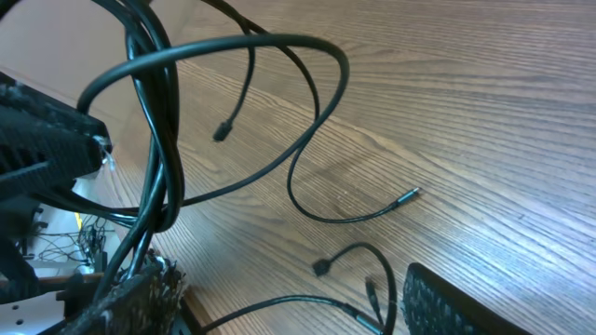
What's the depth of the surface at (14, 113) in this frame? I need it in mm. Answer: 96 millimeters
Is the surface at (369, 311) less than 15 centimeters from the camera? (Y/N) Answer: N
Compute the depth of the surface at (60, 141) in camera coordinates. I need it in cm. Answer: 9.9 centimeters
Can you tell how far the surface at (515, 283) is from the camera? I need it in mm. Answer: 263 millimeters
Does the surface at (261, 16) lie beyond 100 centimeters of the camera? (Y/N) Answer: N
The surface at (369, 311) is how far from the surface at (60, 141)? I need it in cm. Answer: 31.9 centimeters
